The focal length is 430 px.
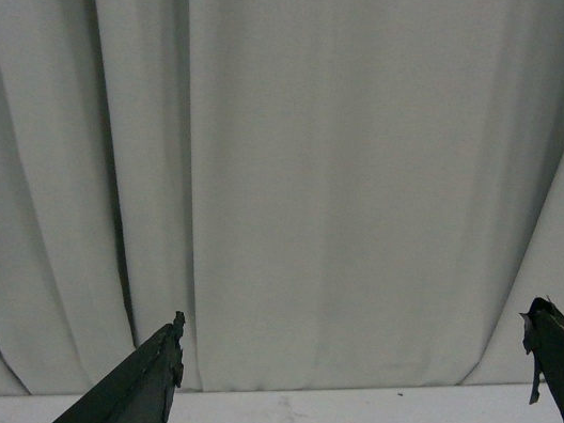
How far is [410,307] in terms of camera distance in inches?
18.12

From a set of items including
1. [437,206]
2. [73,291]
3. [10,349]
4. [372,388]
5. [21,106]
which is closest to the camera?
[21,106]

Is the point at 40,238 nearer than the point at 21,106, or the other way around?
the point at 21,106

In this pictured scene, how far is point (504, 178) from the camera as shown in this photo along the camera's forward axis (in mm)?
400

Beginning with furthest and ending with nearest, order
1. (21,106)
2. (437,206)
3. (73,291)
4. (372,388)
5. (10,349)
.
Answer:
(372,388) > (10,349) > (73,291) > (437,206) > (21,106)

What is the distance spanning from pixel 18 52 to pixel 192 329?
30.2 centimetres

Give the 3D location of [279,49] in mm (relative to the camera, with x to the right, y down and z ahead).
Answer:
(-2, -128, 342)

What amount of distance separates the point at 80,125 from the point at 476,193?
1.176 feet

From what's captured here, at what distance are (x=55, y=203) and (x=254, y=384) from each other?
1.024 feet

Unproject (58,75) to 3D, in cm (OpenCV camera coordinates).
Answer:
(-17.0, -10.3, 33.4)

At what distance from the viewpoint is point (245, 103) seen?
1.178ft

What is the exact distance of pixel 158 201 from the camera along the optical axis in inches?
15.47

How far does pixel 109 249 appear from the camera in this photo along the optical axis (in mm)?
413

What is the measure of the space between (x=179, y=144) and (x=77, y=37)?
108 mm

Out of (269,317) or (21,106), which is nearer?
(21,106)

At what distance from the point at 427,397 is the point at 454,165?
1.037ft

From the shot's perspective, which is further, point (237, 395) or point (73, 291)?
point (237, 395)

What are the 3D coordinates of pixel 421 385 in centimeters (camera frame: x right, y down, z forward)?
(18.1, 22.5, 53.2)

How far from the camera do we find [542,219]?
1.310ft

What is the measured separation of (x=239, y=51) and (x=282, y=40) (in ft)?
0.114

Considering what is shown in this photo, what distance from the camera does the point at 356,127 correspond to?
0.372 metres

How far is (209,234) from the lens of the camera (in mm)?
410

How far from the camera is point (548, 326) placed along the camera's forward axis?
88 mm
